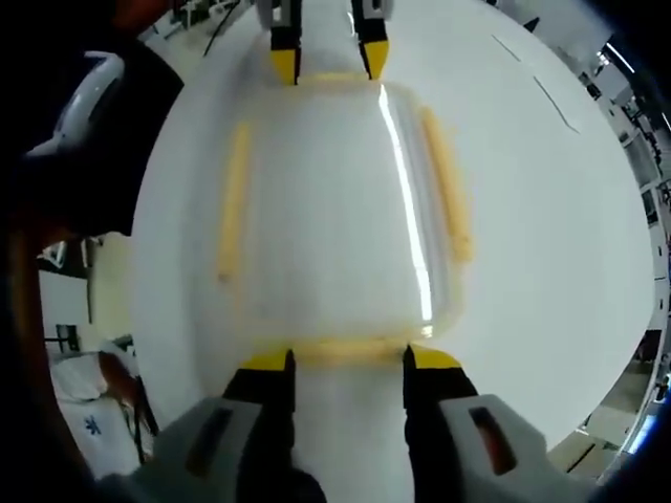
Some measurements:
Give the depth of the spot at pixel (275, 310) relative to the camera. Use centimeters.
Approx. 12.4 cm

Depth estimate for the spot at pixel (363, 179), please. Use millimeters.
Approx. 137 mm

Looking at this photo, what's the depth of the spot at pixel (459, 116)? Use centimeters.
Approx. 15.0 cm

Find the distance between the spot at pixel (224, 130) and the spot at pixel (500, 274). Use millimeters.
Approx. 246 mm

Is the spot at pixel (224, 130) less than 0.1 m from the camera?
No

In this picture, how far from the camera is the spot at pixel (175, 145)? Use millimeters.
Approx. 149 mm

